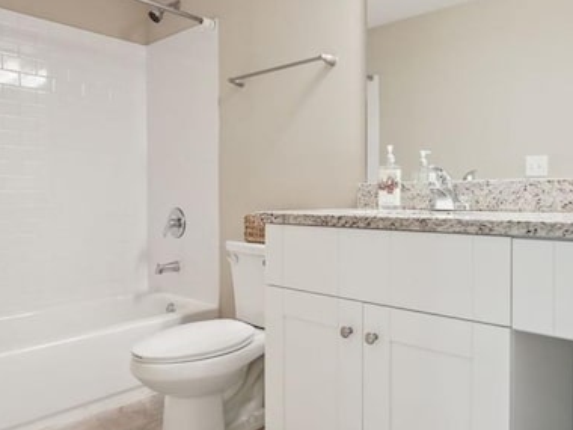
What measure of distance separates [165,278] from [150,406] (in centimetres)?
82

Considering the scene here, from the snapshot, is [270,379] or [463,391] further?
[270,379]

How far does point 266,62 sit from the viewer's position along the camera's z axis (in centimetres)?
225

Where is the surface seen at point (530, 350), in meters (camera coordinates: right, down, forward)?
(0.56, 0.31, 1.01)

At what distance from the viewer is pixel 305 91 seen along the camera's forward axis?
205 cm

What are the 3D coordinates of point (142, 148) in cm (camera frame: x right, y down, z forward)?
(-89, -42, 306)

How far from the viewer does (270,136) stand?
7.34ft

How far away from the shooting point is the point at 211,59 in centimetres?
256

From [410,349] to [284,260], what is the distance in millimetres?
487

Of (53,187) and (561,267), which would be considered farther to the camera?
(53,187)

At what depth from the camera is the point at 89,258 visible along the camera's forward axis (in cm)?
287

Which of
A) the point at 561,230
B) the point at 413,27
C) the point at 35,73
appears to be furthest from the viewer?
the point at 35,73

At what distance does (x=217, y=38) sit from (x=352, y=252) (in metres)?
1.73

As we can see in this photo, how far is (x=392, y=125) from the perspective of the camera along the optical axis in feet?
5.81

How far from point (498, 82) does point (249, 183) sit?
1299 millimetres

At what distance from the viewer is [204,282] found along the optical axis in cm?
265

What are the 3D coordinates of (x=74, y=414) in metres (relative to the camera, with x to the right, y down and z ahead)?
(-0.90, 0.86, 2.18)

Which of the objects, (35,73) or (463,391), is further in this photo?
(35,73)

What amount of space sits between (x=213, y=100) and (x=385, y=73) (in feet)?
3.60

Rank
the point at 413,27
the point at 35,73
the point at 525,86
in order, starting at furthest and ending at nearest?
the point at 35,73 > the point at 413,27 > the point at 525,86

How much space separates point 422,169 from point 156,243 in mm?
1912

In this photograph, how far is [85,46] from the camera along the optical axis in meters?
2.81

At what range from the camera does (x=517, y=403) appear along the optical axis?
977mm
